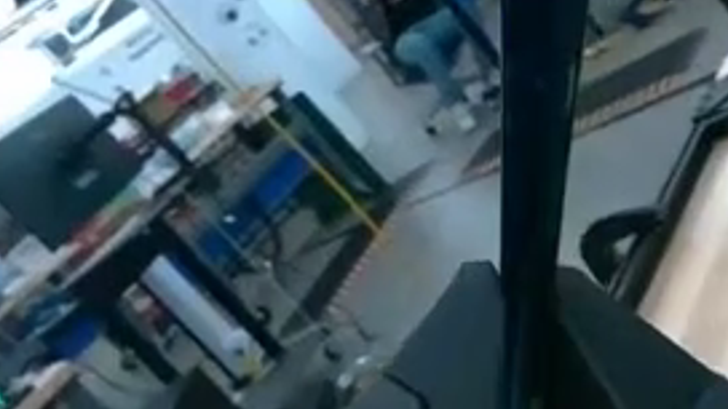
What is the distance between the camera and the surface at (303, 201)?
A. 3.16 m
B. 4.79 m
B
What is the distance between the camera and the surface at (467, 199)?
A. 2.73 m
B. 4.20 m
B
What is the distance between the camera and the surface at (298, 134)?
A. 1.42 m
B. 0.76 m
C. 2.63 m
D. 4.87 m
D
